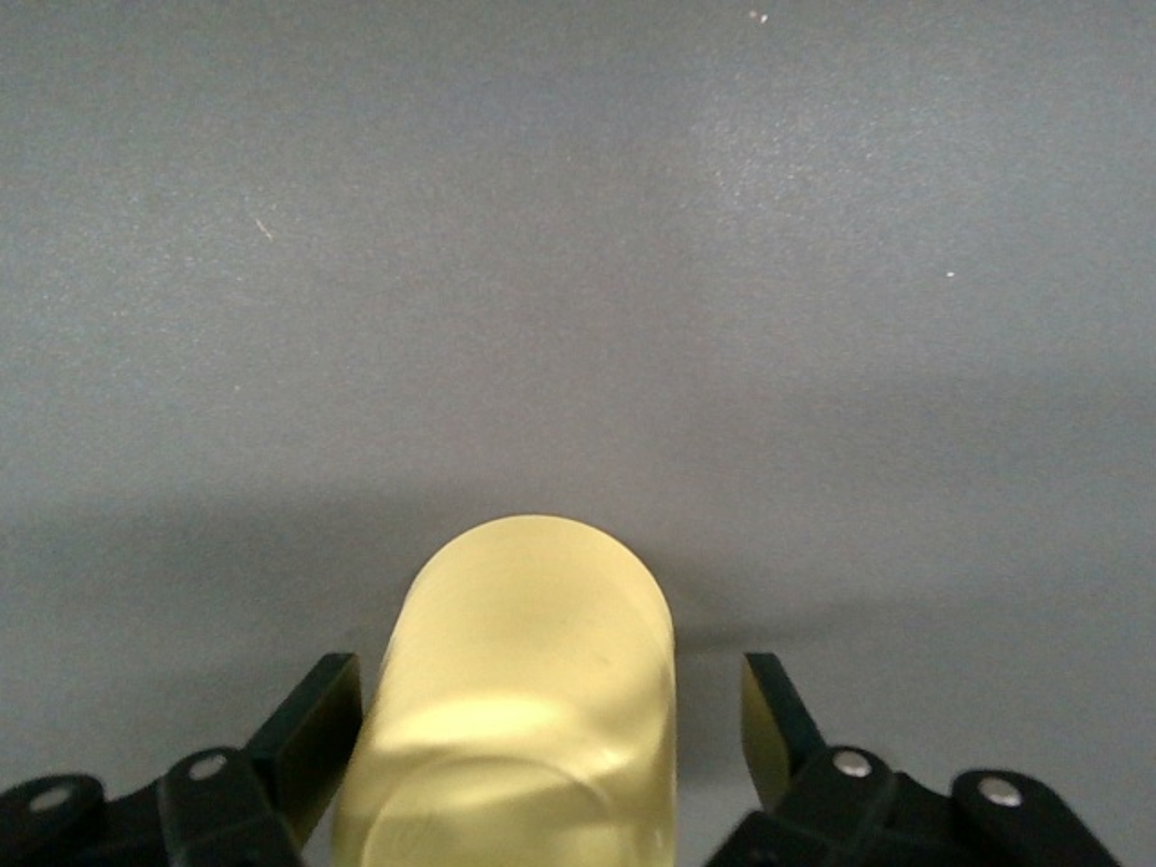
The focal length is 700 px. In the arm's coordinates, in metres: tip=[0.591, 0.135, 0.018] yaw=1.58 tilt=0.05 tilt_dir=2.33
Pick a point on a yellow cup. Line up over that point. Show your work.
Yellow cup: pixel (535, 651)
Going straight down, the gripper lands at: (536, 690)
Error right in the picture ≈ 0.000 m
Error up in the picture ≈ 0.024 m
Picture right, in the arm's axes = (cos(yaw), sin(yaw)) = (cos(1.58), sin(1.58)) = (-0.009, 1.000)
Picture up, in the arm's axes = (-sin(yaw), cos(yaw)) = (-1.000, -0.009)
Move = error right · picture right + error up · picture up = 0.000 · (-0.009, 1.000) + 0.024 · (-1.000, -0.009) = (-0.024, 0.000) m
Target = tip + move = (0.591, 0.135) + (-0.024, 0.000) = (0.567, 0.135) m
Distance to move = √((-0.024)² + 0.000²) = 0.024 m
Lined up before the move (within 0.02 m)? 0.024 ≥ 0.02, so no
